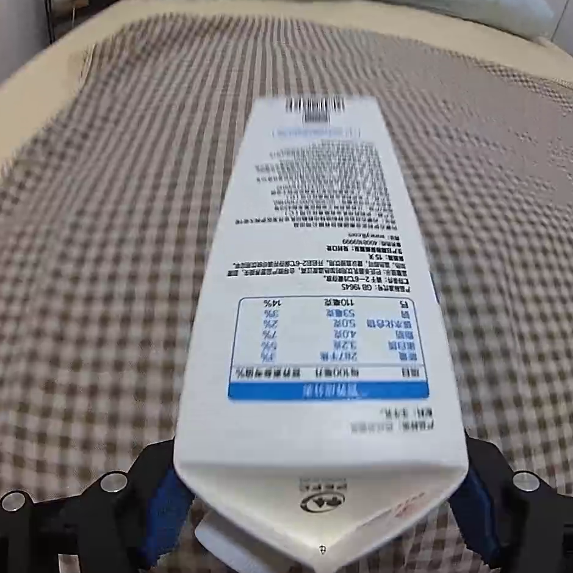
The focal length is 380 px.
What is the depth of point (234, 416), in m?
0.084
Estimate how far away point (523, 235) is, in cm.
27.1
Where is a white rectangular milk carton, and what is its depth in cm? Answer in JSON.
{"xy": [321, 432], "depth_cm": 8.1}
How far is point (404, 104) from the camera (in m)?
0.379
